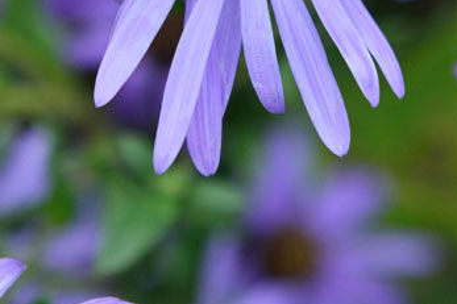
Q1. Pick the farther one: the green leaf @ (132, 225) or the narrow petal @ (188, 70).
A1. the green leaf

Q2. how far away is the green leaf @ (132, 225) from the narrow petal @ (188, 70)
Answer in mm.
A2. about 32 millimetres

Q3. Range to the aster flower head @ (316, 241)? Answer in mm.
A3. about 238 millimetres

